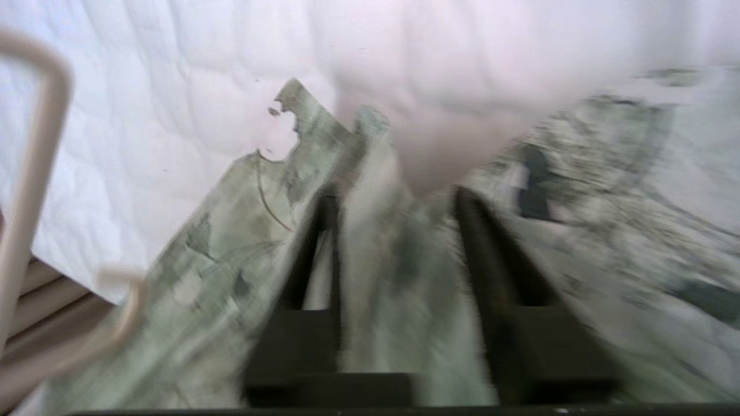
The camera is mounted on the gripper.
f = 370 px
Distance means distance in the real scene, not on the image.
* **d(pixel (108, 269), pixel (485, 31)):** 24.7 inches
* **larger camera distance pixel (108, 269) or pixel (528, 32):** pixel (108, 269)
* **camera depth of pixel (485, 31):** 6.8 inches
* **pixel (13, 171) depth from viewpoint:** 24.3 inches
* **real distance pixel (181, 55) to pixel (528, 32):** 10.6 inches
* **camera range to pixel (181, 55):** 12.0 inches
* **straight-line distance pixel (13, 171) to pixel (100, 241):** 9.5 inches
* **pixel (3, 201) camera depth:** 25.6 inches
